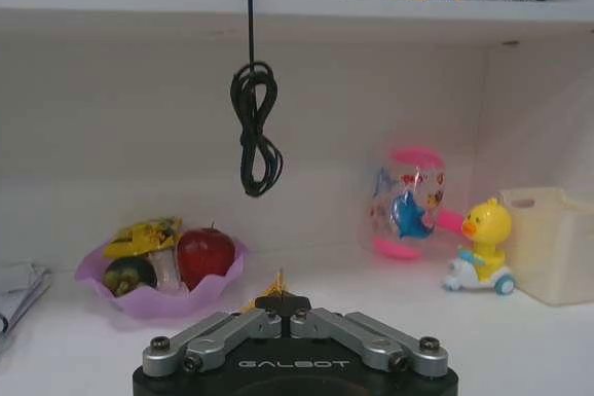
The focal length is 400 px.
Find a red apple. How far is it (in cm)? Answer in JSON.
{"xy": [207, 251], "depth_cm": 51.2}
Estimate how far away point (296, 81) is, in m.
0.611
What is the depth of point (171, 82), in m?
0.574
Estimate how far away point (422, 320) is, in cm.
47.1
